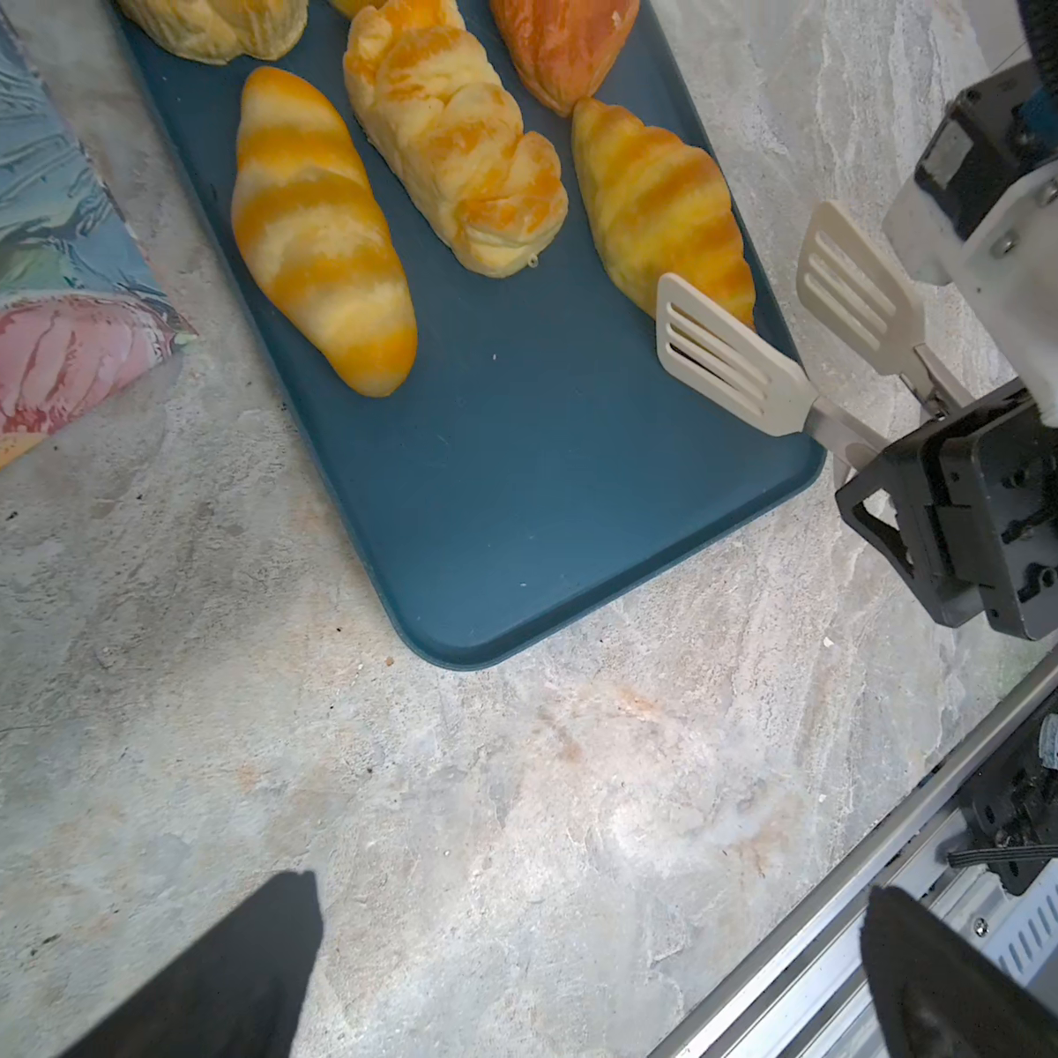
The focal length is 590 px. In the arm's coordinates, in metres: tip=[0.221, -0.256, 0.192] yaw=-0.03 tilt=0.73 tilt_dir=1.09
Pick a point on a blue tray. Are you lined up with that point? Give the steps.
Blue tray: at (542, 472)
Where the gripper would land if it went straight down: (431, 759)
Offset right in the picture ≈ 0.046 m
Offset up in the picture ≈ 0.127 m
Picture right, in the arm's axes = (cos(yaw), sin(yaw)) = (cos(-0.03), sin(-0.03)) = (1.000, -0.030)
Picture up, in the arm's axes = (-sin(yaw), cos(yaw)) = (0.030, 1.000)
Move = offset right · picture right + offset up · picture up = 0.046 · (1.000, -0.030) + 0.127 · (0.030, 1.000) = (0.050, 0.126) m
New position = tip + move = (0.221, -0.256) + (0.050, 0.126) = (0.271, -0.130) m
Distance to move = √(0.050² + 0.126²) = 0.136 m
Lined up (within 0.02 m)? 0.136 ≥ 0.02, so no
